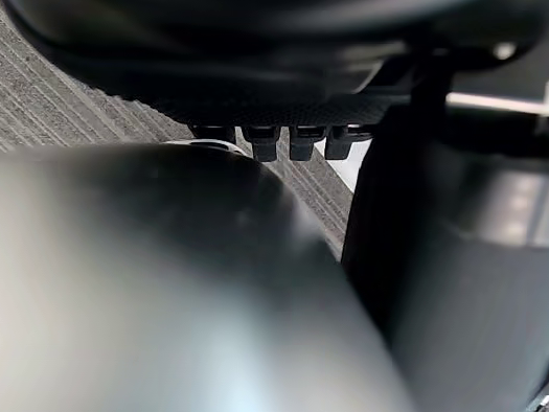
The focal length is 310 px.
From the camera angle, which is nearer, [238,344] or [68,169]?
[238,344]

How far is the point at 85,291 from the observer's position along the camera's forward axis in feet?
0.191

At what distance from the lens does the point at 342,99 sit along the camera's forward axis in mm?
69

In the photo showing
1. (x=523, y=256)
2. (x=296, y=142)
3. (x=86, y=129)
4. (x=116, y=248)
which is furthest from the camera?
(x=86, y=129)

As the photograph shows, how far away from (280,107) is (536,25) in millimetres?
47

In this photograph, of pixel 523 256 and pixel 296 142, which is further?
pixel 296 142

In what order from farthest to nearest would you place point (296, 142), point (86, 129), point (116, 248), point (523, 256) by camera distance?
point (86, 129)
point (296, 142)
point (116, 248)
point (523, 256)

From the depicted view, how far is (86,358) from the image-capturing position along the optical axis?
0.164 feet

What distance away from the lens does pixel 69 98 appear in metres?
0.563

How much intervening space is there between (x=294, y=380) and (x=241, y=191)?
5.0cm

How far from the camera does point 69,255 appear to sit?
0.062m

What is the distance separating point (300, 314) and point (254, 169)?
0.173 feet

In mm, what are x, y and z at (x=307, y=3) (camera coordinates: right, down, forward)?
(5, -28, 44)

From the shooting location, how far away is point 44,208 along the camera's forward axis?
0.066 m

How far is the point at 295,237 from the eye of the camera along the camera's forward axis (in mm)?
82

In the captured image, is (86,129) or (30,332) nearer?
(30,332)

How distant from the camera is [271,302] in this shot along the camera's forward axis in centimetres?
6.4

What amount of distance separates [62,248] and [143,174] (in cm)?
2.9

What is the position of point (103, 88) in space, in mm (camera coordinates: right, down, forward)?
(-37, -26, 68)

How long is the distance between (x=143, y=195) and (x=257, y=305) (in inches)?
1.57

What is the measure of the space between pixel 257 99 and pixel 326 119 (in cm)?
2.3

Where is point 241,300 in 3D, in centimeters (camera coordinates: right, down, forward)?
(-0.7, 1.9, 6.1)

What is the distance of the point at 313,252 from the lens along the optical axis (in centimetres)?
8.0
